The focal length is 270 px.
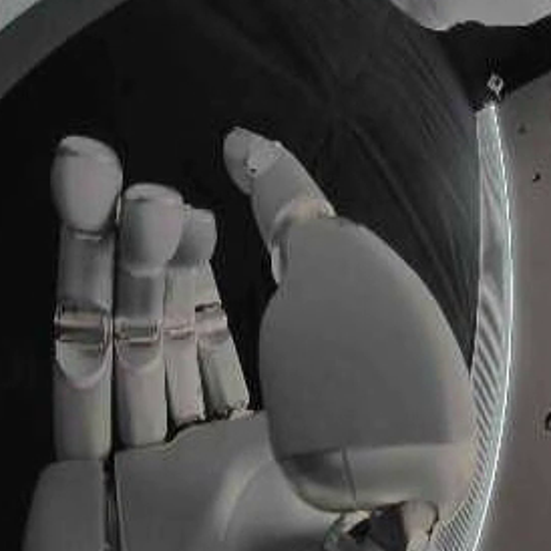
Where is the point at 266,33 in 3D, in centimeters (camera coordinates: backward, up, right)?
(-82.9, 70.0, -2.0)

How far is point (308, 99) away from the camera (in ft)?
2.933

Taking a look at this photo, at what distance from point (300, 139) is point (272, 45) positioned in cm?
31.4

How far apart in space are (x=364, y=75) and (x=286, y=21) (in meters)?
0.450

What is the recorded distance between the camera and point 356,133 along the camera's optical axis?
101.7 cm

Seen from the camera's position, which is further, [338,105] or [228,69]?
[338,105]

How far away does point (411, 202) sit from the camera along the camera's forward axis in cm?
118.2

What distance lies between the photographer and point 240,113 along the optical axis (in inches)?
28.76

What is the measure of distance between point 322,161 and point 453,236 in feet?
3.404

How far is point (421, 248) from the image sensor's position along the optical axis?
117.7 cm

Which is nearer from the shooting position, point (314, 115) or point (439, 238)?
point (314, 115)

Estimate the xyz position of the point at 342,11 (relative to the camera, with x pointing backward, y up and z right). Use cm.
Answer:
(-113.0, 108.9, 37.5)

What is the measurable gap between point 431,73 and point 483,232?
3.378 feet

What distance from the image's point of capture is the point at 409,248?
111.5 centimetres

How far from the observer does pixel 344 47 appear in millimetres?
1077

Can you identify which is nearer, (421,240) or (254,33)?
(254,33)

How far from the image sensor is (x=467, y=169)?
176.5cm

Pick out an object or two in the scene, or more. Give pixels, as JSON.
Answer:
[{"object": "palm", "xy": [210, 383]}]
